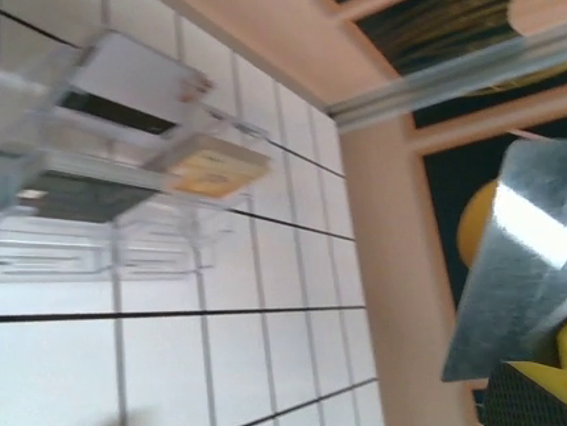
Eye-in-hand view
- How far does the point at (193,139) lie from the point of view of this shot, in mm?
- 326 mm.
- Check whether the distance from the camera to the point at (377,240) is below 2000 mm. Reply YES or NO.
- YES.
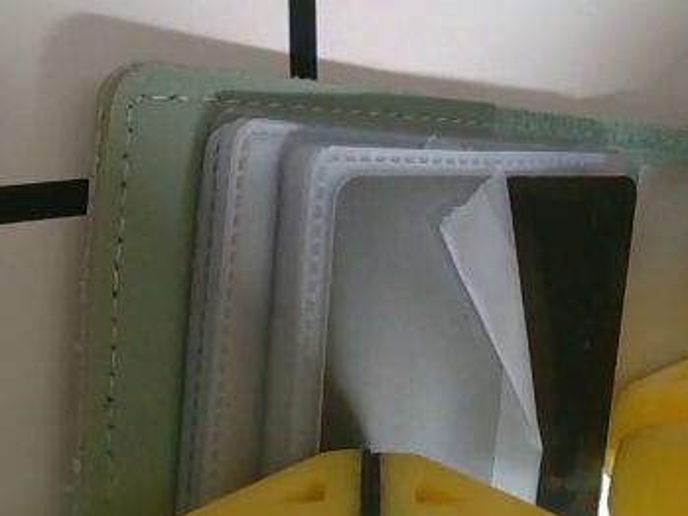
- How far does the point at (12,325) lie from the point of view of this shot, in mm?
- 84 mm.
- Check whether the distance from the camera to the point at (215,402) is below 50 mm. Reply YES or NO.
- NO.
